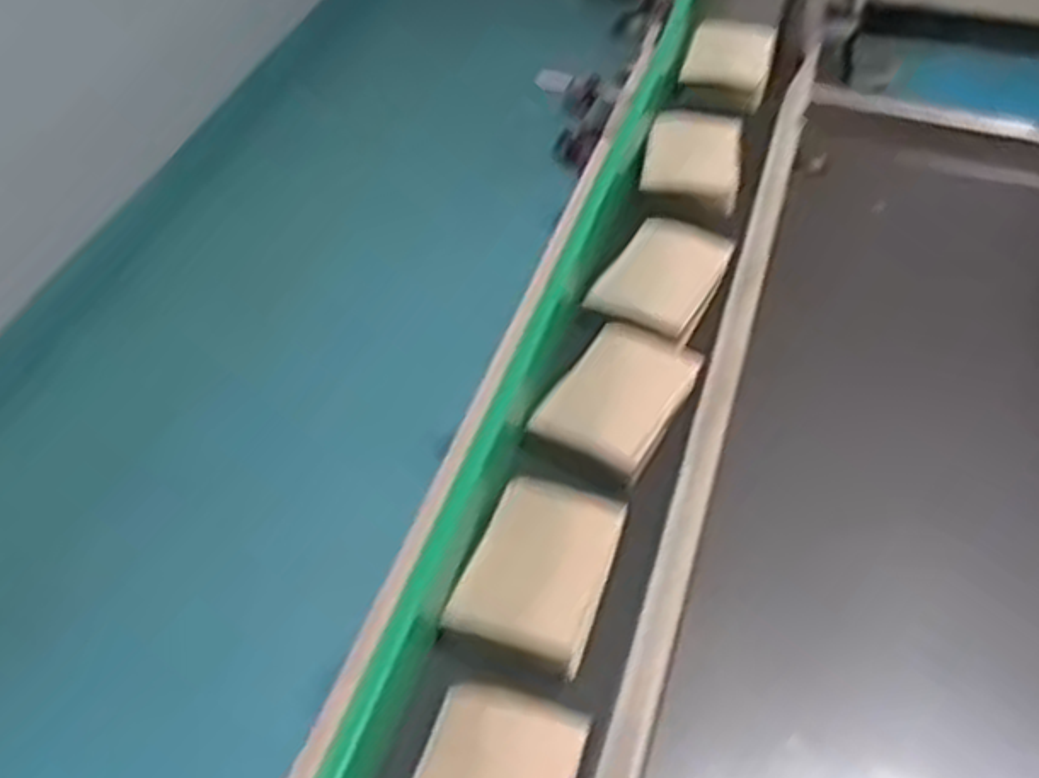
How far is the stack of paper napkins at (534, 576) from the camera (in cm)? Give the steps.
Edges: (567, 486), (510, 651)
Real size ≈ 9.6 cm
Size in pixels = sqrt((567 - 510)^2 + (651 - 486)^2) = 175 px
Focal length ≈ 1190 px
Depth = focal length * real size / size in pixels = 1190 * 9.6 / 175 = 65.3 cm
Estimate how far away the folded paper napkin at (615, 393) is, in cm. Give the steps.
Edges: (656, 337), (581, 456)
Real size ≈ 9.0 cm
Size in pixels = sqrt((656 - 581)^2 + (456 - 337)^2) = 141 px
Depth = focal length * real size / size in pixels = 1190 * 9.0 / 141 = 76.0 cm
